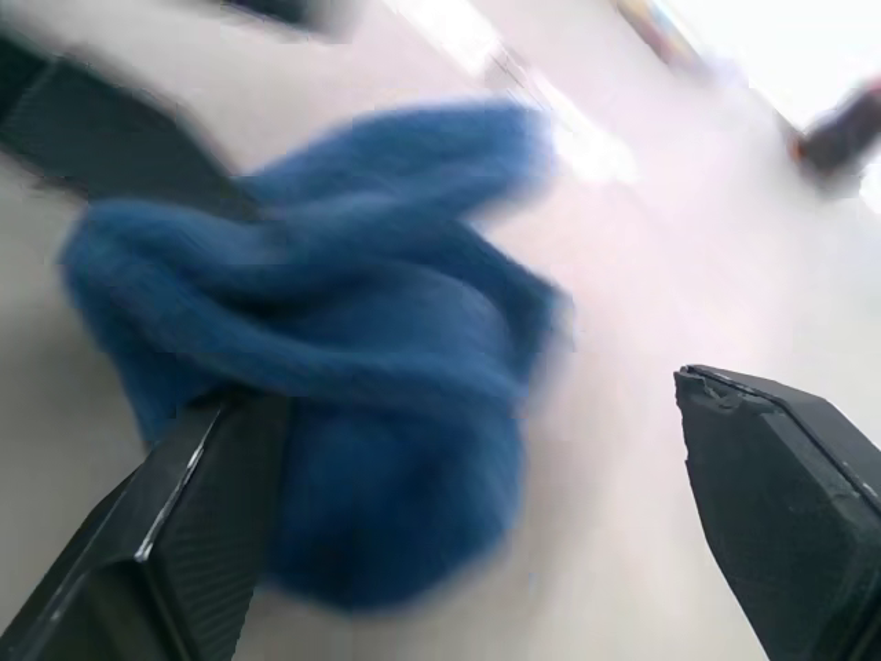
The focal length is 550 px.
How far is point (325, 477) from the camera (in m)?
0.090
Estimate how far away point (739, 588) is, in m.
0.077
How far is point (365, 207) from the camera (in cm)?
8.9
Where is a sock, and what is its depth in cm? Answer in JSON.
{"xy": [344, 346], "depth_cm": 8.4}
